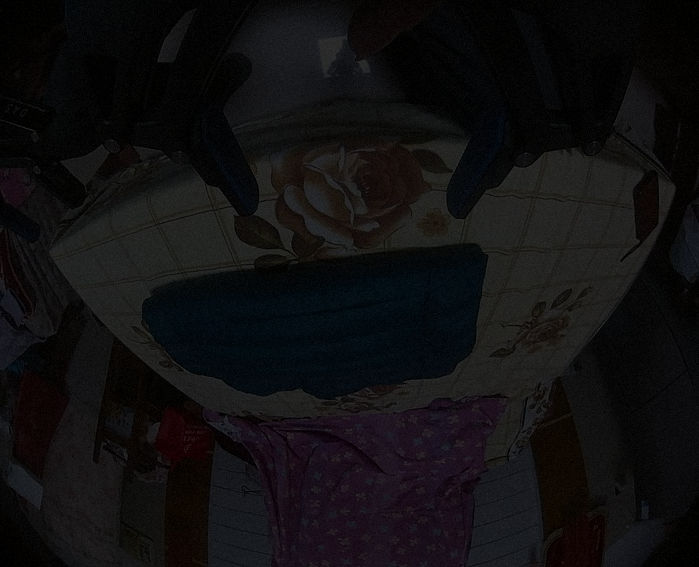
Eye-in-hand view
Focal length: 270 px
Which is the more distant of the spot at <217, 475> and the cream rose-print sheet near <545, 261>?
The spot at <217, 475>
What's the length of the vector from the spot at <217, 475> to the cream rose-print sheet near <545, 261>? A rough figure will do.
175 centimeters
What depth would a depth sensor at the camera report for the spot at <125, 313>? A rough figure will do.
46 centimeters
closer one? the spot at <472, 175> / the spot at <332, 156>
The spot at <472, 175>
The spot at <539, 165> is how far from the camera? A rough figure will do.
26 centimeters
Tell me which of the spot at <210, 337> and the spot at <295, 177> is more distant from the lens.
The spot at <210, 337>
